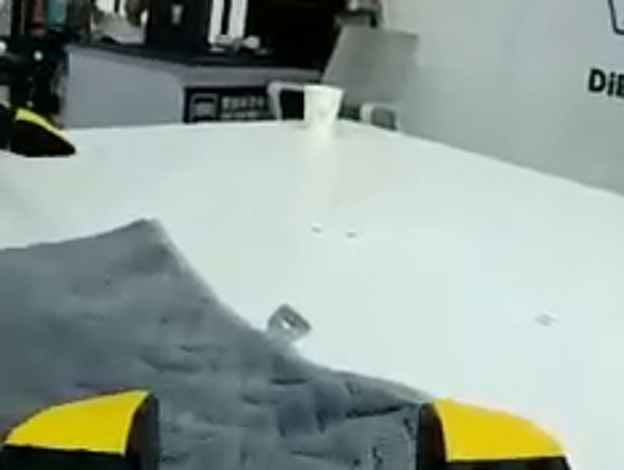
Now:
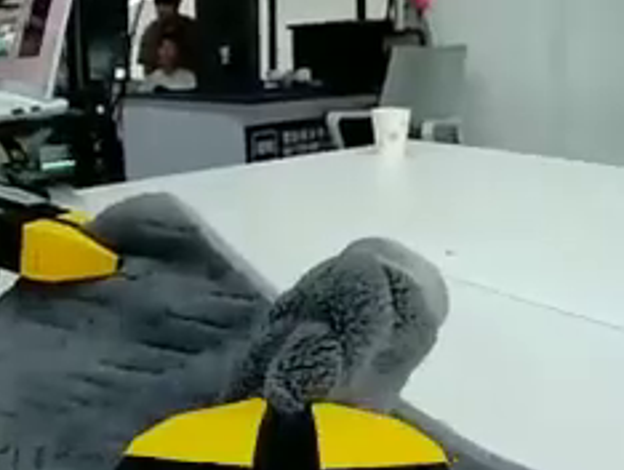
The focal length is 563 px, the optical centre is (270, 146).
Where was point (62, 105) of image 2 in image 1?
[0, 48]
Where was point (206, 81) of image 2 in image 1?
[154, 38]
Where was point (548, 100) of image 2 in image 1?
[491, 98]
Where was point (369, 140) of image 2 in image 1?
[300, 114]
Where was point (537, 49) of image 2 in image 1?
[487, 48]
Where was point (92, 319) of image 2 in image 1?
moved
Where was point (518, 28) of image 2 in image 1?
[471, 24]
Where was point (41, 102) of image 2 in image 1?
out of view
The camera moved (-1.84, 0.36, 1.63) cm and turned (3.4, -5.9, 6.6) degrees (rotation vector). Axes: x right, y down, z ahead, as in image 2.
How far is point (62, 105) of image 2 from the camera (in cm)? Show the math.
In image 1: (0, 48)
Lens distortion: too large to triangulate
Depth by eye ≈ 67.1 cm
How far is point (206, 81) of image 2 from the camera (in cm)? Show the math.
In image 1: (154, 38)
Lens distortion: small
Corrected for the turn = (154, 38) rotated by (-3.4, 5.9, -6.6) degrees = (205, 84)
Disparity in y = 84 − 81 = 3 px, too small to triangulate
Depth by eye ≈ 306.8 cm
